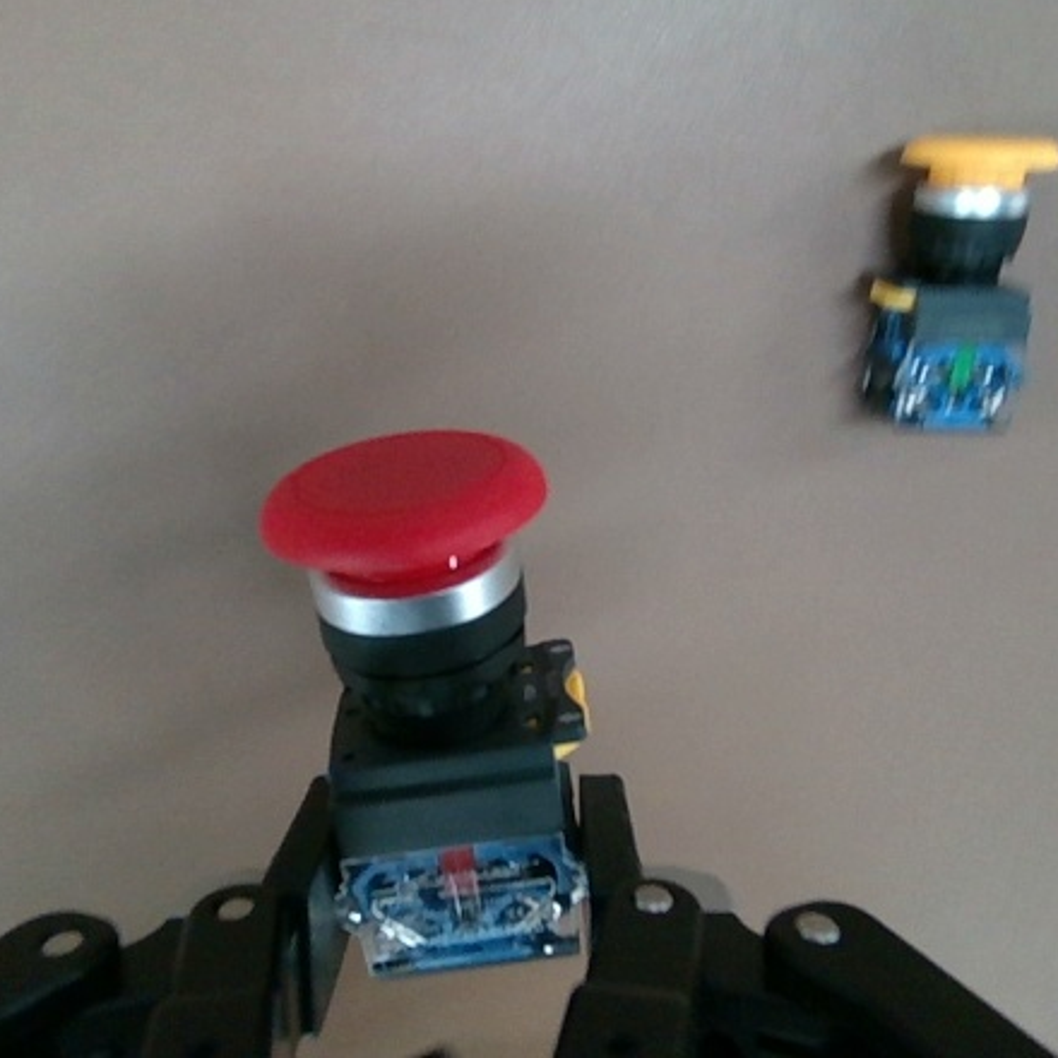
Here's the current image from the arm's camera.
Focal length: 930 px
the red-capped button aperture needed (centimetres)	3.6
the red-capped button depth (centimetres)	11.9
